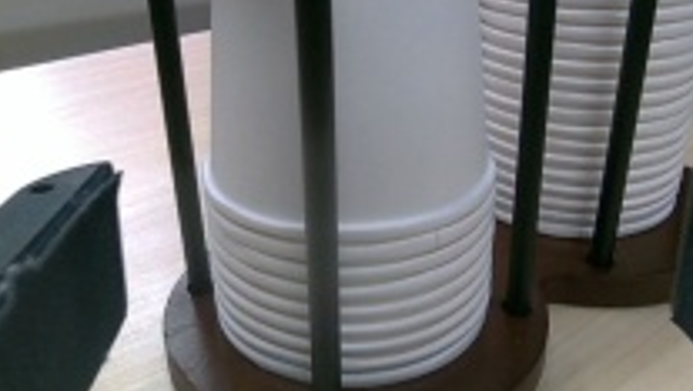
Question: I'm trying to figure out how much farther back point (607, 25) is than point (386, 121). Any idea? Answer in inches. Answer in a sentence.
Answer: It's 2.0 inches farther away.

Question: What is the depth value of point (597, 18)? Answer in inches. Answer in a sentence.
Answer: Its depth is about 8.1 inches.

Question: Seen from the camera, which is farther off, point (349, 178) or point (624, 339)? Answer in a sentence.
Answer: I think point (624, 339).

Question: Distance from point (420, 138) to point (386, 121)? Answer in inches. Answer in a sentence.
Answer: I get 0.4 inches.

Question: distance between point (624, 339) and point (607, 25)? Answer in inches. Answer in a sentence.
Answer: That's roughly 3.6 inches.

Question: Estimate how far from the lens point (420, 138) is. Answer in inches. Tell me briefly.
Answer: Close to 6.2 inches.

